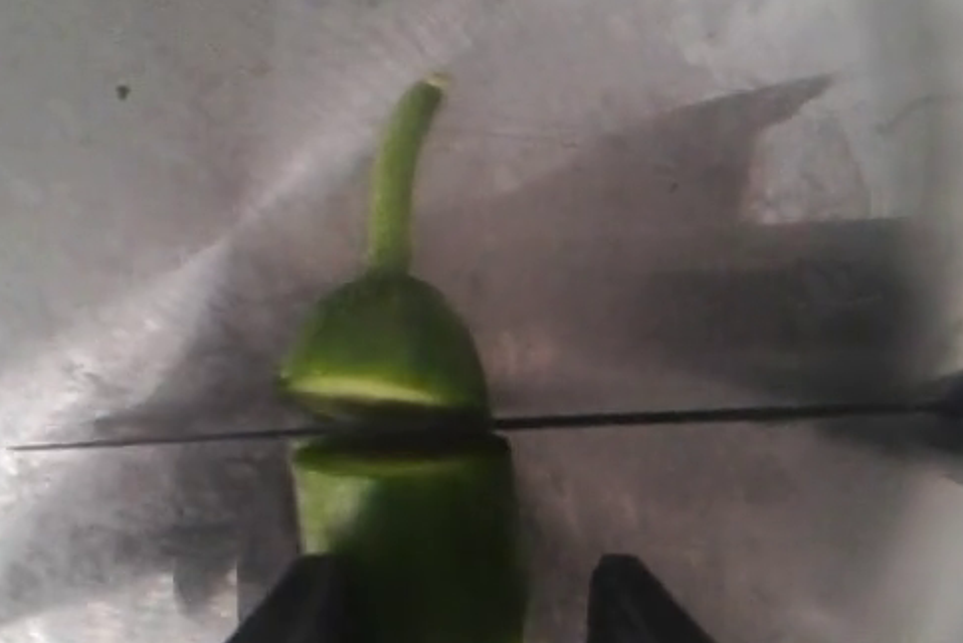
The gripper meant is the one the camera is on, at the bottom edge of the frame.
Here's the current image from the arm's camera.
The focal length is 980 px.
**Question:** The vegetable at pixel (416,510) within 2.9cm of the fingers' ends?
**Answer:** yes

